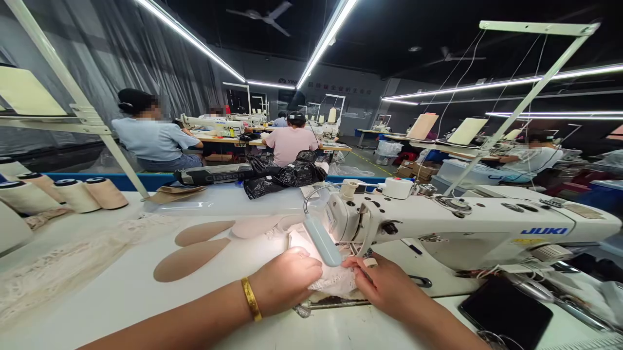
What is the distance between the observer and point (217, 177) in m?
0.544

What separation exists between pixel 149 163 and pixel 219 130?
25.87 inches

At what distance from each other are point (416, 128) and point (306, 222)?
553 millimetres

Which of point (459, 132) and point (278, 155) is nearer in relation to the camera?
point (459, 132)

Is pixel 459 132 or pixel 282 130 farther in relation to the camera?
pixel 282 130

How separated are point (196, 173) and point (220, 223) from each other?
10.05 inches

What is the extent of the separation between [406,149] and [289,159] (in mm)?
3026

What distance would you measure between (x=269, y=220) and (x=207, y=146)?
1.557 m

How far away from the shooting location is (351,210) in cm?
20.6

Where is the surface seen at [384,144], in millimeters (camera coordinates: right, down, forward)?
(1508, -838, 3097)

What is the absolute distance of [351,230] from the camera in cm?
20.8

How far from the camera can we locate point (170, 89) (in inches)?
114.64

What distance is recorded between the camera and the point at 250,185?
1.745ft

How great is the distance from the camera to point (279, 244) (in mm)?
350

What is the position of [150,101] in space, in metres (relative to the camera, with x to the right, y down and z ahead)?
(-1.044, -0.632, 0.979)

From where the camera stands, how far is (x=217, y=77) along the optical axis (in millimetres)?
4408

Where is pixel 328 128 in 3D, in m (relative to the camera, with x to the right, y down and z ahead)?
(0.188, -0.664, 1.606)

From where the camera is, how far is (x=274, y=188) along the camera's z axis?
529mm

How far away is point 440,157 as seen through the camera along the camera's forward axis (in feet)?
8.027

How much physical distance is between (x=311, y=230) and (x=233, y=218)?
0.300 m
